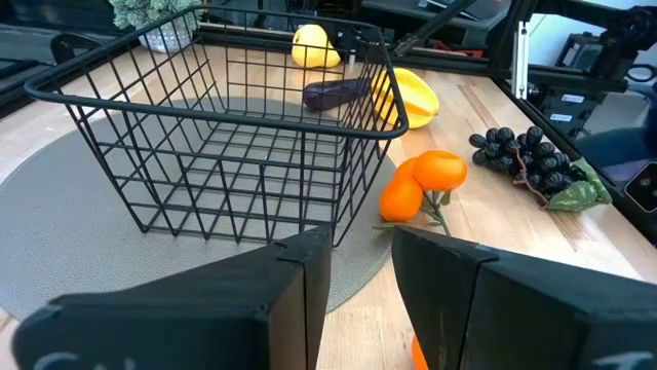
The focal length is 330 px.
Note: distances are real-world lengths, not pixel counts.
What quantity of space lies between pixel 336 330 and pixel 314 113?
345 millimetres

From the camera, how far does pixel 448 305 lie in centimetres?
7.0

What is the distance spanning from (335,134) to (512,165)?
0.293 m

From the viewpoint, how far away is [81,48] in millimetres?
556

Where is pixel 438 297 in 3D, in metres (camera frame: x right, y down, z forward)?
(0.024, 0.025, 0.074)

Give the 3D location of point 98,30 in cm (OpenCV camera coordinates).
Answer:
(-46.7, -31.4, 65.8)

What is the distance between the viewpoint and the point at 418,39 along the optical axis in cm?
71.9

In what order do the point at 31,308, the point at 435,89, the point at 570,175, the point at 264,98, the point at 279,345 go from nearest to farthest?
the point at 279,345, the point at 31,308, the point at 570,175, the point at 264,98, the point at 435,89

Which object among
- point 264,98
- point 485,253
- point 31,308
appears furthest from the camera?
point 264,98

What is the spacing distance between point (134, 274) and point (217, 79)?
40.8 cm

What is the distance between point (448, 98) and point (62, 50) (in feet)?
2.206

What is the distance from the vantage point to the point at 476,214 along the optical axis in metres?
0.355

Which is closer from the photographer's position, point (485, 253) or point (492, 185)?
point (485, 253)

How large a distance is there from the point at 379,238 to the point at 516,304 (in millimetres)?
261

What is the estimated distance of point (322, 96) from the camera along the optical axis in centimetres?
50.3

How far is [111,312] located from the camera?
3.5 cm

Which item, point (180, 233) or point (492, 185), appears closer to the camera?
point (180, 233)

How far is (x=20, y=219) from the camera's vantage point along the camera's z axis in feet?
0.913

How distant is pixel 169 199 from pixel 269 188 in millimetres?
96

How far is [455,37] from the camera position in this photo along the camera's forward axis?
912mm

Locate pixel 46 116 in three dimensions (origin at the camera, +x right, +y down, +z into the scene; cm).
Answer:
(-35.9, -8.9, 41.4)

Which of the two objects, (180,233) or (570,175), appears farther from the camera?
(570,175)

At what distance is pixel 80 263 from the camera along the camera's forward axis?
25.1cm
